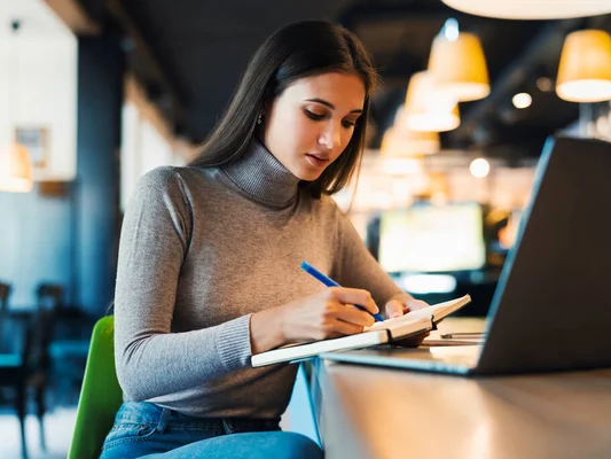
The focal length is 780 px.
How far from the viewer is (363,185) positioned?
542 inches

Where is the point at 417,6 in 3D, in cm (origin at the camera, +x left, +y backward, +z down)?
(-115, -799, -228)

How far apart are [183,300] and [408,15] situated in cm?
728

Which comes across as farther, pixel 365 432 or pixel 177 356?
pixel 177 356

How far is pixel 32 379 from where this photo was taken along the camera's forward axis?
4.63m

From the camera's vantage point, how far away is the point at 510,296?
85 cm

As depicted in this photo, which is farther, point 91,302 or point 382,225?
point 91,302

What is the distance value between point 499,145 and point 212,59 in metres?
7.53

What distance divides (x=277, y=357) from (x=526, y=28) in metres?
8.78

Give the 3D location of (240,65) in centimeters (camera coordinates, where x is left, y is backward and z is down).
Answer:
(80, -952, -199)

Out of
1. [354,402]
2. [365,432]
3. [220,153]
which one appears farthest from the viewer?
[220,153]

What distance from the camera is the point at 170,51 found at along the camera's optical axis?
9.18m

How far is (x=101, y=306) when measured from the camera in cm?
704

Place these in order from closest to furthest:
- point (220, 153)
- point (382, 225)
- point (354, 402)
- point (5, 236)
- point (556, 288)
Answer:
point (354, 402)
point (556, 288)
point (220, 153)
point (382, 225)
point (5, 236)

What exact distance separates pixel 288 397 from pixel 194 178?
425 mm

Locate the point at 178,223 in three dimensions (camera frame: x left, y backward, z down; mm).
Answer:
(212, -1300, -10)

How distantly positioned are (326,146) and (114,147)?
19.7ft

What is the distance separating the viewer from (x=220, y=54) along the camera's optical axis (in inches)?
357

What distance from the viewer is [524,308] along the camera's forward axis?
0.87m

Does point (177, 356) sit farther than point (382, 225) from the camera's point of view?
No

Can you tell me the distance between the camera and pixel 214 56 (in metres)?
9.20

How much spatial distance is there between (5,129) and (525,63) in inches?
229

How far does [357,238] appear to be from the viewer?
1.72 meters
